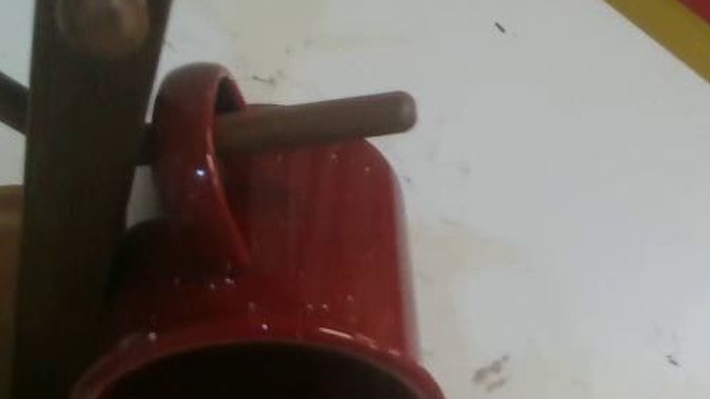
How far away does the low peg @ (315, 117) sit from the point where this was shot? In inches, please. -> 7.7 inches or so.
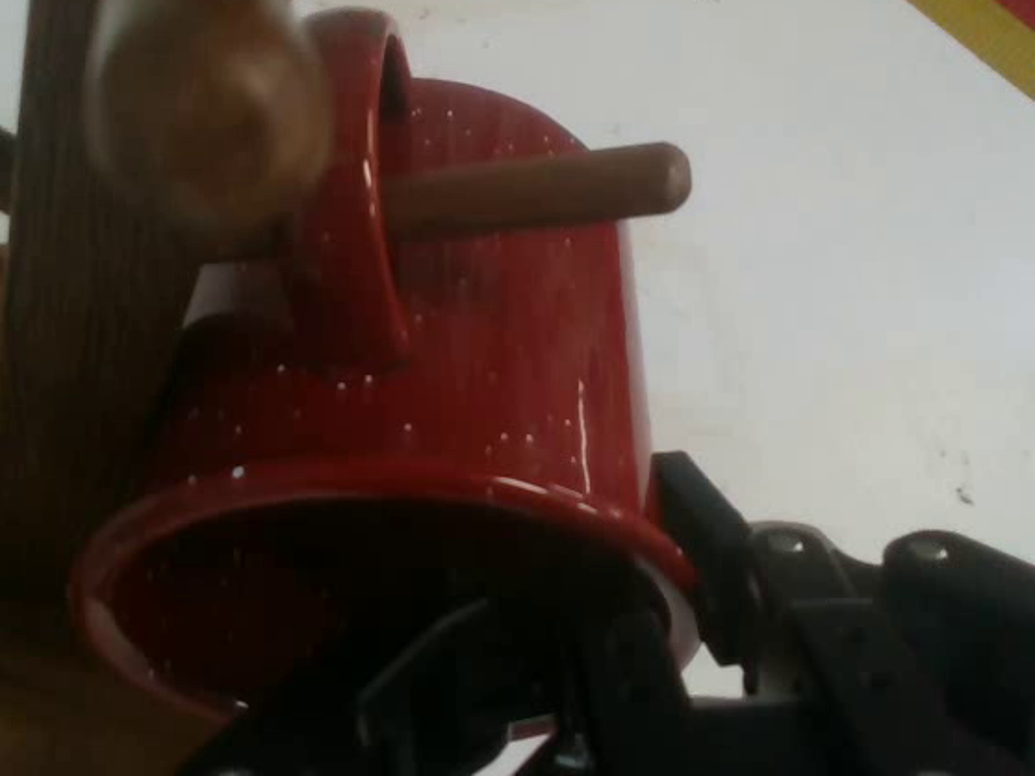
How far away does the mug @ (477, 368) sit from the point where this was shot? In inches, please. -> 5.6 inches or so.
